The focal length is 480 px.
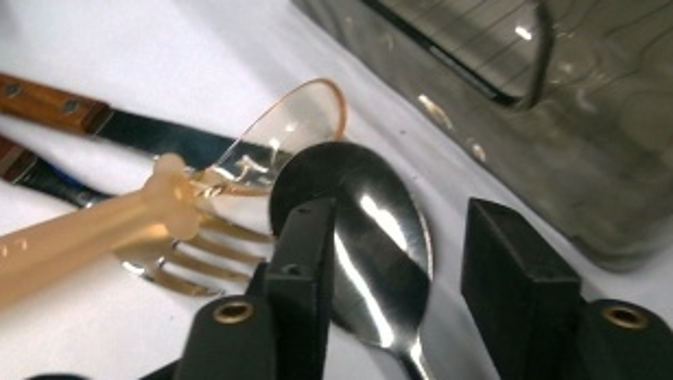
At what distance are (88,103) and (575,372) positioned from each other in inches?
6.29

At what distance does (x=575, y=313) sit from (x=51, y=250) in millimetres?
127

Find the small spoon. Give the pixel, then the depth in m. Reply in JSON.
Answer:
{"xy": [110, 228], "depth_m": 0.130}

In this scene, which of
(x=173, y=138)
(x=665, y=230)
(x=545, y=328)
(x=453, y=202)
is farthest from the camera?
(x=173, y=138)

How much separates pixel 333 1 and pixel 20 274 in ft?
0.38

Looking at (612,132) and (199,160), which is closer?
(612,132)

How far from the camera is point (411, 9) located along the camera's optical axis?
165 mm

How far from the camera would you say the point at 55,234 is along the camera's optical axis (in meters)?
0.13

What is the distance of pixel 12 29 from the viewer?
0.21 m

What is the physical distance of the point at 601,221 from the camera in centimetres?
9.8

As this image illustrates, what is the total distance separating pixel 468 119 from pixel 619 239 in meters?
0.04

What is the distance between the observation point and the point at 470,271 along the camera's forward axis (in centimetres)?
9.1

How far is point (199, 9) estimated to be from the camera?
0.19 meters

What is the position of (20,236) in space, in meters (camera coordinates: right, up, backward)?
(-0.084, -0.013, -0.129)

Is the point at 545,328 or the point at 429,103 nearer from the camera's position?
the point at 545,328

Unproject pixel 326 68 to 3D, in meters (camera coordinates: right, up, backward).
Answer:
(-0.003, 0.040, -0.160)

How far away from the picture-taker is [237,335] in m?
0.06

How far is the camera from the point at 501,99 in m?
0.10
